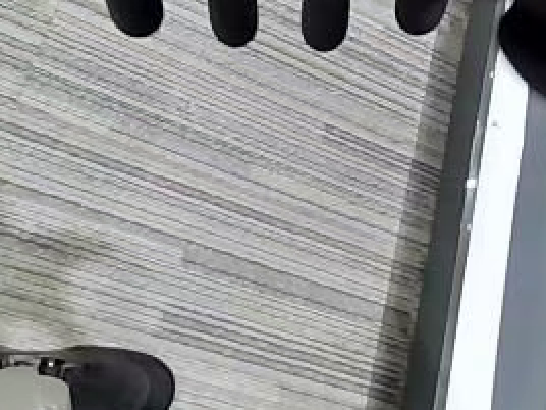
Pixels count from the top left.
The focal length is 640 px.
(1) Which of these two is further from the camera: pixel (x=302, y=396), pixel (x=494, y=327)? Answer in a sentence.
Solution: Out of pixel (x=302, y=396) and pixel (x=494, y=327), the one further from the camera is pixel (x=302, y=396).
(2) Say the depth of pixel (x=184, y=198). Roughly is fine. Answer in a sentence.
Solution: Pixel (x=184, y=198) appears at a camera distance of 66 centimetres.
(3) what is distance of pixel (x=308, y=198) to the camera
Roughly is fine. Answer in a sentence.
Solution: Along the camera's viewing axis, pixel (x=308, y=198) is 70 centimetres out.
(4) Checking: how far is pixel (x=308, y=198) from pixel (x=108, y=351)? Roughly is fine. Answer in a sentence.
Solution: Between pixel (x=308, y=198) and pixel (x=108, y=351), the distance is 25 centimetres.
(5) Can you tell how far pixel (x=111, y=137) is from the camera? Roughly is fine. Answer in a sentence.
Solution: Seen from the camera, pixel (x=111, y=137) lies at a depth of 64 centimetres.
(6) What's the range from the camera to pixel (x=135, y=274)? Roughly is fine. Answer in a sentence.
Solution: In camera coordinates, pixel (x=135, y=274) has a depth of 63 centimetres.
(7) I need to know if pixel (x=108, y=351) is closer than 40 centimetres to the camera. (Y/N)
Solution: N
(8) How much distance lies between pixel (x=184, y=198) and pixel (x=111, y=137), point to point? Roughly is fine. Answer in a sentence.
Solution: The real-world distance between pixel (x=184, y=198) and pixel (x=111, y=137) is approximately 9 centimetres.
